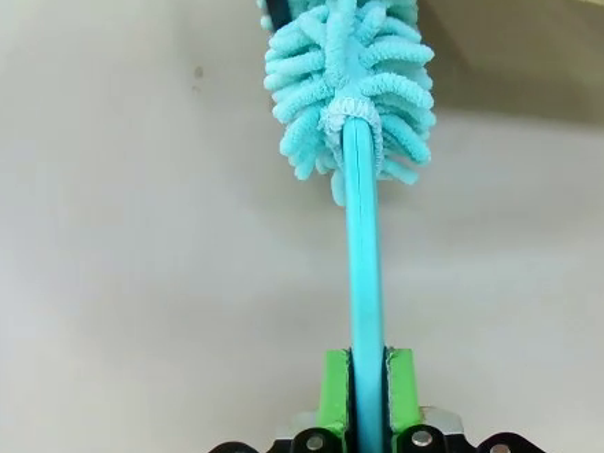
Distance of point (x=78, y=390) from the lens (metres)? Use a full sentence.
From the lens, point (x=78, y=390) is about 0.30 m away.
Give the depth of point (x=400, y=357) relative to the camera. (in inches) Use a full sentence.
Point (x=400, y=357) has a depth from the camera of 5 in.
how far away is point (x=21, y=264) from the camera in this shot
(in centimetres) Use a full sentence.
The camera sees point (x=21, y=264) at a depth of 32 cm.
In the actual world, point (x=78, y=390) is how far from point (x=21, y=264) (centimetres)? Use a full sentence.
The 3D distance between point (x=78, y=390) and point (x=21, y=264) comes to 10 cm.
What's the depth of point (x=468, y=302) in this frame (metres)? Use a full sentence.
Point (x=468, y=302) appears at a camera distance of 0.28 m.
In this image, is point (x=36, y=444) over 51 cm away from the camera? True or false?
false
